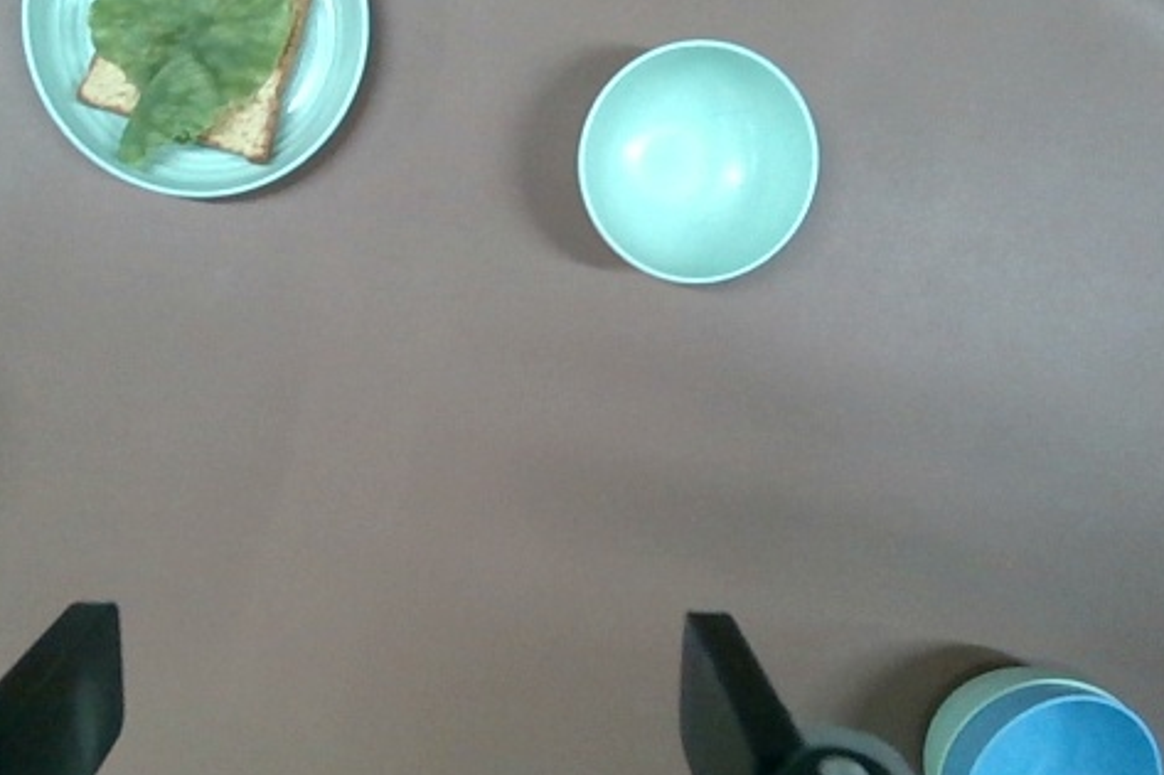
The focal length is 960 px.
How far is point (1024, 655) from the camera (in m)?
0.63
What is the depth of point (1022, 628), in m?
0.62
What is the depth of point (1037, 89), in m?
0.59
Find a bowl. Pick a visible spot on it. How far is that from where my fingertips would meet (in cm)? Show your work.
Where the fingertips would meet: pixel (403, 663), depth ≈ 16.4 cm
Bowl: pixel (697, 158), depth ≈ 57.8 cm
Ahead = object depth - fingertip depth = 57.8 - 16.4 = 41.4 cm
Right of the fingertips ≈ 15.3 cm
Down from the fingertips ≈ -15.0 cm
Straight-line distance = sqrt(ahead^2 + right^2 + down^2) = sqrt(41.4^2 + 15.3^2 + (-15.0)^2) = 46.6 cm
